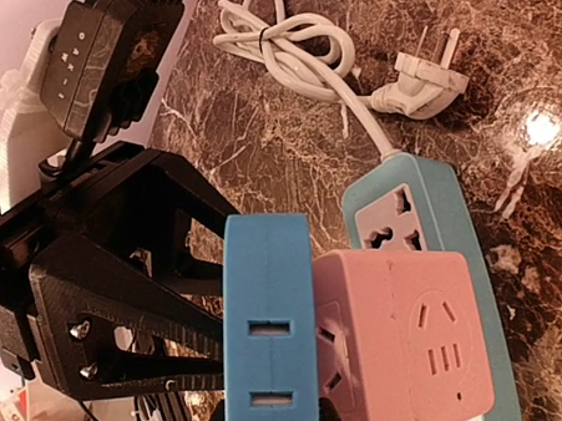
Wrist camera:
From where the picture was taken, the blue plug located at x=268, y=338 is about 7.7 cm away.
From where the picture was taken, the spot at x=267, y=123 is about 32.9 cm away.
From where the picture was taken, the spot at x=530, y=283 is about 15.1 cm away.
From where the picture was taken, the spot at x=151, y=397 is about 48.7 cm away.
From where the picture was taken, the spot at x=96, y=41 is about 10.2 cm away.
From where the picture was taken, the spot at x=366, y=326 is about 10.7 cm away.
